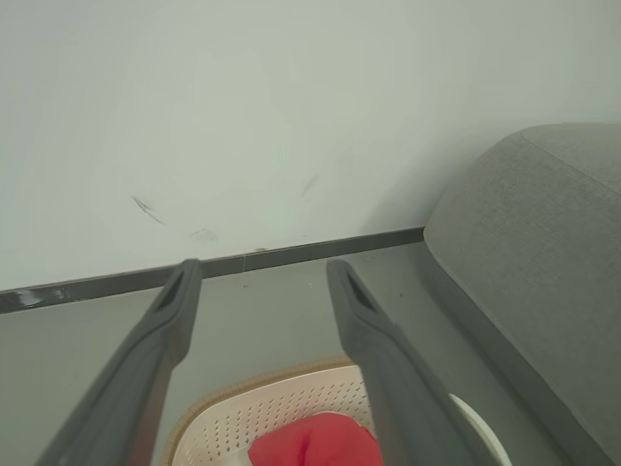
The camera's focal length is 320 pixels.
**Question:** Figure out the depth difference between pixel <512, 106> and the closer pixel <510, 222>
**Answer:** Approx. 5.1 inches

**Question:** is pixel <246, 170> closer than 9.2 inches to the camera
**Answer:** No

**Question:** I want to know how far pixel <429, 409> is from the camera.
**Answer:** Approx. 2.4 inches

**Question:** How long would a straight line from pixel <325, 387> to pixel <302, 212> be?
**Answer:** Approx. 11.9 inches

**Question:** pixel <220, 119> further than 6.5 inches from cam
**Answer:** Yes

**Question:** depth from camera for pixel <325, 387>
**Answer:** Approx. 14.9 inches

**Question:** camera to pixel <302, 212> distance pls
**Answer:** Approx. 23.1 inches

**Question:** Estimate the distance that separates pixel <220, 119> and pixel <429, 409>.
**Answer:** Approx. 16.1 inches

